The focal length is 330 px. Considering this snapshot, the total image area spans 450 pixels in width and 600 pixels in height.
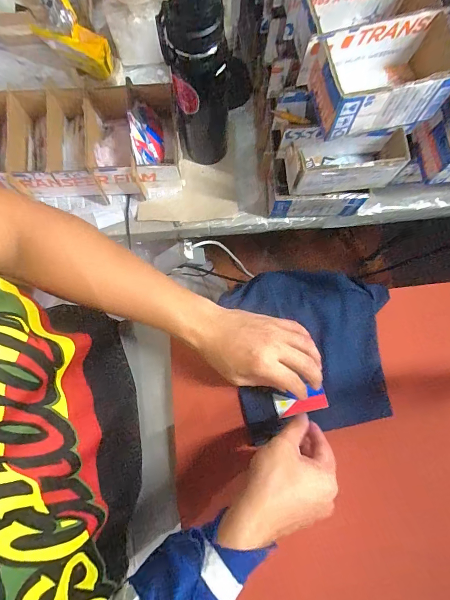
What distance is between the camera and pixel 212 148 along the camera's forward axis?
23.89 inches

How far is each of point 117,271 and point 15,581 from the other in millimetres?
234

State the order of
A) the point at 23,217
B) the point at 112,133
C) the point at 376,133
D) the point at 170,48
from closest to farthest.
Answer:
1. the point at 23,217
2. the point at 170,48
3. the point at 376,133
4. the point at 112,133

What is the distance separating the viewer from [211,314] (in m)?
0.366

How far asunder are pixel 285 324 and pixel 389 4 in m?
0.455

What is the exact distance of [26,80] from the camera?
655mm

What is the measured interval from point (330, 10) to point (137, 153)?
1.102 feet

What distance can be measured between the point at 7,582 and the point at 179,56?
505 millimetres

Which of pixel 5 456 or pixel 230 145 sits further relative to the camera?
pixel 230 145

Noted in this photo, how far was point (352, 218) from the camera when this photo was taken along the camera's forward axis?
0.610 meters

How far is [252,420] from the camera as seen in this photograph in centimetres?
41.1

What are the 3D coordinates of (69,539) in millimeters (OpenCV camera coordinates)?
(-103, 158, 217)

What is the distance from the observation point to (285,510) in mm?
295

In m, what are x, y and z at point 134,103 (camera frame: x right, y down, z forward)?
(-0.163, -0.353, 0.589)

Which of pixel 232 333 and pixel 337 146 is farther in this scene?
pixel 337 146

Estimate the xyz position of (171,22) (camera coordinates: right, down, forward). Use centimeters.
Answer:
(-6.1, -32.0, 37.9)

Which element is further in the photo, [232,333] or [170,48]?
[170,48]

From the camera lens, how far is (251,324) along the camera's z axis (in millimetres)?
365

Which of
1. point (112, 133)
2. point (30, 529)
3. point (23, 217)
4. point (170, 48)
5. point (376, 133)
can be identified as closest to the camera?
point (30, 529)

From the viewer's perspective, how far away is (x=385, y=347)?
1.421ft

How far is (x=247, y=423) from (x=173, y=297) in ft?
0.618

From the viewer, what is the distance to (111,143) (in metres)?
0.583

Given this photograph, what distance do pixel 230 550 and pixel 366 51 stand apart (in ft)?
1.891
